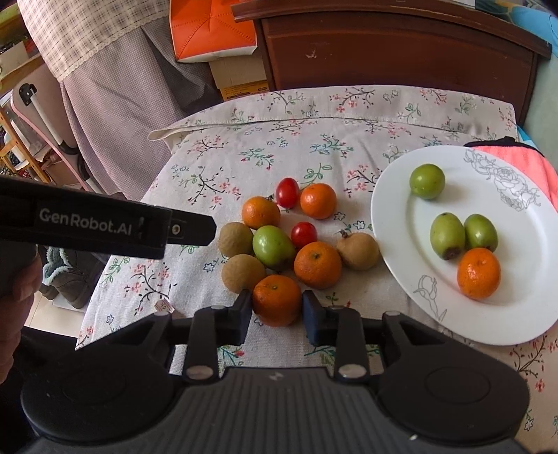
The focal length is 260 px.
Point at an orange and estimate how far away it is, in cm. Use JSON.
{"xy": [276, 297], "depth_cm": 13.0}
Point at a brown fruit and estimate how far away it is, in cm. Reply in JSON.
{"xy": [243, 271], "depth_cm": 17.0}
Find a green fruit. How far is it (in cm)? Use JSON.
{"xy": [446, 231], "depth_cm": 14.8}
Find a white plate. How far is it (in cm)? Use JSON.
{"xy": [481, 183], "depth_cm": 19.0}
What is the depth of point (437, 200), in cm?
19.1
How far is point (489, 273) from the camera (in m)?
0.117
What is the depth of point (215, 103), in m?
0.530
